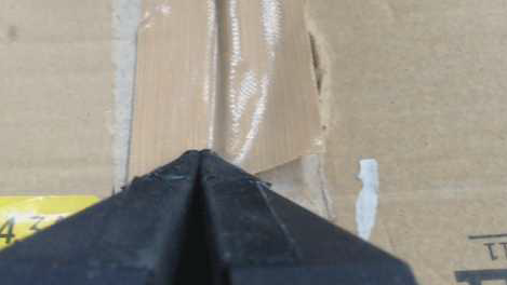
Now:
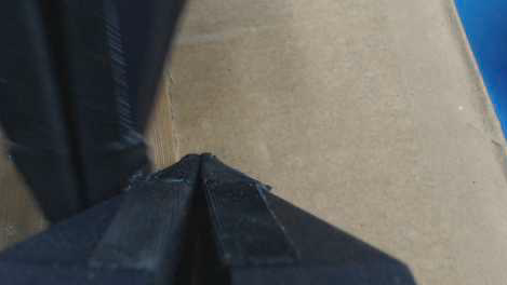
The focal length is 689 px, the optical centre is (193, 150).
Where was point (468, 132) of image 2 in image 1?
out of view
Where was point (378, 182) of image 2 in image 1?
[497, 31]
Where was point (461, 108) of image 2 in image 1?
out of view
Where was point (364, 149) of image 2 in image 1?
[484, 0]
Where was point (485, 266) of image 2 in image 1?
out of view
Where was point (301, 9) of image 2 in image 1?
out of view
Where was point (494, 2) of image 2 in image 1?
out of view
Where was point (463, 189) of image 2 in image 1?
out of view
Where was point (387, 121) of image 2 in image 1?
out of view
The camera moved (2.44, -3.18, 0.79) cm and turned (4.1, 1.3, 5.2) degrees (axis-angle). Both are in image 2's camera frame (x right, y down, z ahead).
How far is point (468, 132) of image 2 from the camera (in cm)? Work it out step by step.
Same point in image 1: out of view, so can't triangulate
Depth by eye ≈ 17.0 cm
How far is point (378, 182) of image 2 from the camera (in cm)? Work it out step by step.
Same point in image 1: (497, 31)
Lens distortion: small
Corrected for the turn = (497, 31) rotated by (-4.1, -1.3, -5.2) degrees = (466, 56)
Disparity in y = 56 - 182 = -126 px
Pixels from centre = 56 - 150 = -94 px
Depth = (focal length · move down - pixels from centre · move ahead) / disparity = (689 · (-3.18) - (-94) · 0.79) / (-126) = (-2191.02 - (-74.26)) / (-126) = -2116.76 / (-126) = 16.8 cm
